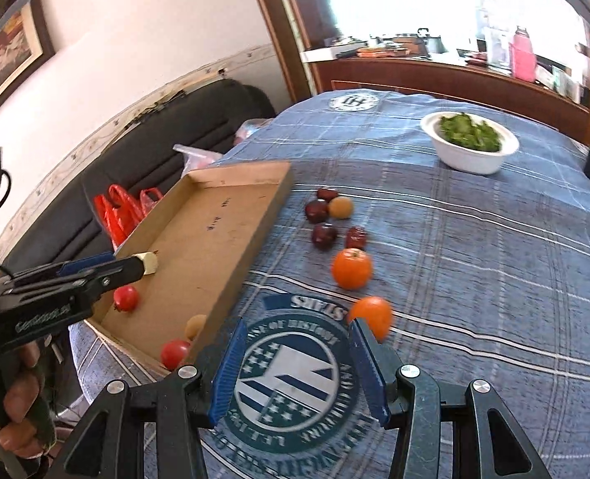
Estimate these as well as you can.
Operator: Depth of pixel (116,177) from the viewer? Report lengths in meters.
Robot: 0.929 m.
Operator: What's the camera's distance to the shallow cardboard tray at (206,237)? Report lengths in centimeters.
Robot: 32.1 cm.
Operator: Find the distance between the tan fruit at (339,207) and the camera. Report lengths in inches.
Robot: 10.8 in.
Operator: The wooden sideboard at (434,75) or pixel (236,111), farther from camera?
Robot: Pixel (236,111).
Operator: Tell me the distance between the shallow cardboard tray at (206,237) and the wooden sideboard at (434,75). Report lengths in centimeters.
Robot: 81.9 cm.
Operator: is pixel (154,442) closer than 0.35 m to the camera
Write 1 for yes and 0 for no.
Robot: 1
